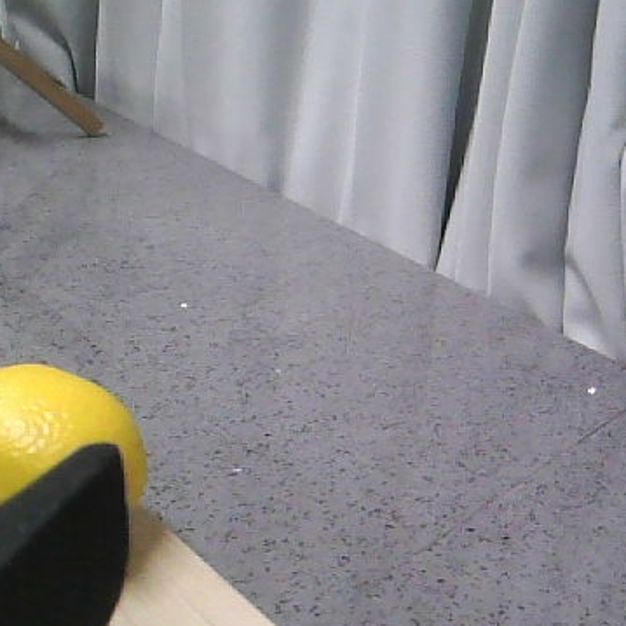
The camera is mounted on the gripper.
How big is the sideways gap from the hand to the lemon at column 35, row 433, and which way (centimetres)? Round it. Return JSON. Positive means right.

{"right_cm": -13}

how far is the lemon at column 35, row 433 in front of gripper along the direction its pointing
I need it in centimetres. Round it. Return JSON.

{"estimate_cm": 16}

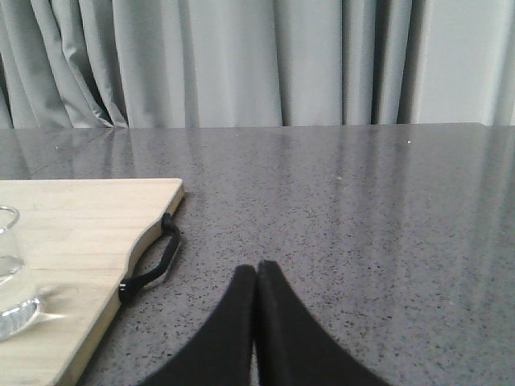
How big is the sideways gap from the hand to the black strap handle at column 154, row 260, and which way (centimetres)? Round it. Return JSON. Count right as positive.

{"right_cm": -8}

how far is the black strap handle at column 154, row 260 in front of gripper along the direction its pointing
I need it in centimetres. Round it. Return JSON.

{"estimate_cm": 18}

